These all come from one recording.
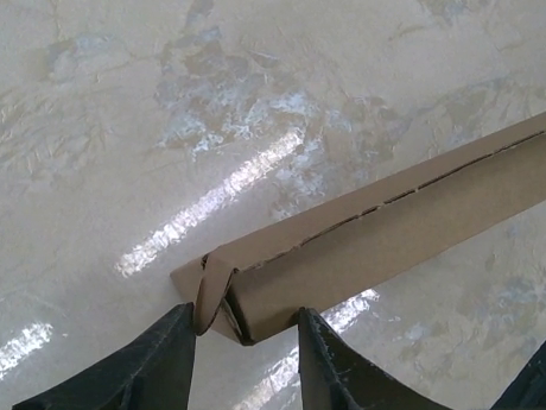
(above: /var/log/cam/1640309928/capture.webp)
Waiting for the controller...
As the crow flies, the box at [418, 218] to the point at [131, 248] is 16.4 cm.
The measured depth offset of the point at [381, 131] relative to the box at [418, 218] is 14.9 cm.
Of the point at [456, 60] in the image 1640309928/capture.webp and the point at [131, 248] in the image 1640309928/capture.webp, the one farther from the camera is the point at [456, 60] in the image 1640309928/capture.webp.
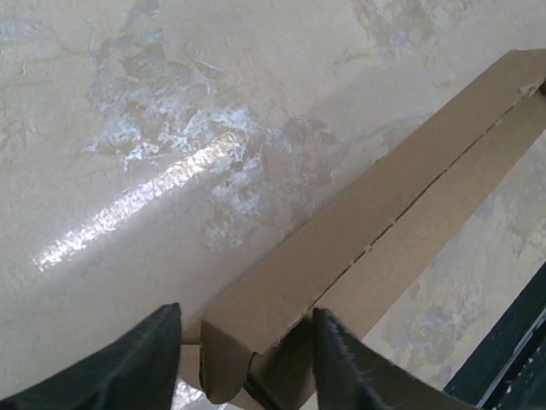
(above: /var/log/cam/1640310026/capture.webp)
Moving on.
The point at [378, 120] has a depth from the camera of 35.3 cm.
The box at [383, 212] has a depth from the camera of 16.4 cm.
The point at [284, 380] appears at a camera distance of 13.6 cm.
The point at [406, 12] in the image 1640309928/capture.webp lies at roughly 35.7 cm from the camera.
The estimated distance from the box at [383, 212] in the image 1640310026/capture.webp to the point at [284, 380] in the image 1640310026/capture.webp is 6.8 cm.
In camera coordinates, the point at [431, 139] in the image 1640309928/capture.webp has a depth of 33.6 cm.
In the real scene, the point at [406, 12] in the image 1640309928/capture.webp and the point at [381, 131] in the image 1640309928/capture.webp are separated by 10.1 cm, point to point.
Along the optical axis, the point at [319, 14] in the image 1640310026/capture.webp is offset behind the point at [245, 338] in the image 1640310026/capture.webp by 22.3 cm.
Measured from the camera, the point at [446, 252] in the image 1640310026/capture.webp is 35.3 cm away.
